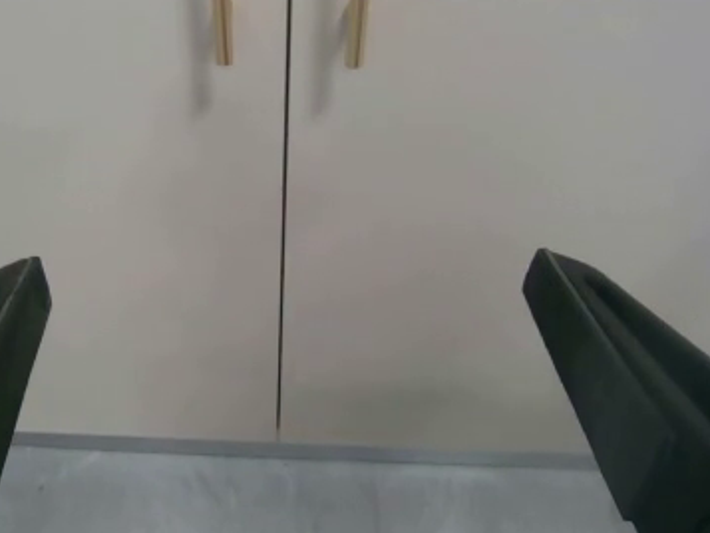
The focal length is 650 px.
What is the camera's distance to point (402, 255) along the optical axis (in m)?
0.507

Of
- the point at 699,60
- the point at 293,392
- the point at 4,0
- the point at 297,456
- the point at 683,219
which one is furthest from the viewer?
the point at 297,456

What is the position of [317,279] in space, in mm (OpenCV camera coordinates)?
(-31, 10, 517)

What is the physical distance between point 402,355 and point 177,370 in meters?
0.202

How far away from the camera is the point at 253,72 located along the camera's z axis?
1.337 feet

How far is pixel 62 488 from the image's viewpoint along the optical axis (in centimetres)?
68.9

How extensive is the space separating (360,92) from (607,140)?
166 millimetres

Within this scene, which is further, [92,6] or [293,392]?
[293,392]

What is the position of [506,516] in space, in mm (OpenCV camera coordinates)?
(166, 278, 744)

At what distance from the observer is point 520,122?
1.460ft

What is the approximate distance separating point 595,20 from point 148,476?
61.6 centimetres

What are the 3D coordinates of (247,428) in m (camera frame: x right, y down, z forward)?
(-0.106, 0.161, 0.630)

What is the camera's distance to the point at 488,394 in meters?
0.618

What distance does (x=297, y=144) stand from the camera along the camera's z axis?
1.446 feet

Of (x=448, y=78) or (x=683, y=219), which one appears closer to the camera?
(x=448, y=78)

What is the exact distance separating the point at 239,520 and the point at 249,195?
0.408 metres

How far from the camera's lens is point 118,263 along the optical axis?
1.617 feet

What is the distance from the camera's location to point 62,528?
661mm

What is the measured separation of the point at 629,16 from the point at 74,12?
0.323 metres

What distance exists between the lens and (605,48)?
419 mm

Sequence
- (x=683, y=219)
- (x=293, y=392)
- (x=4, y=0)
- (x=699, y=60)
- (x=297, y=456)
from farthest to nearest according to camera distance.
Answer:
1. (x=297, y=456)
2. (x=293, y=392)
3. (x=683, y=219)
4. (x=699, y=60)
5. (x=4, y=0)

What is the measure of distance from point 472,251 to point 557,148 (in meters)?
0.095

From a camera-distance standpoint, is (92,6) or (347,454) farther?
(347,454)
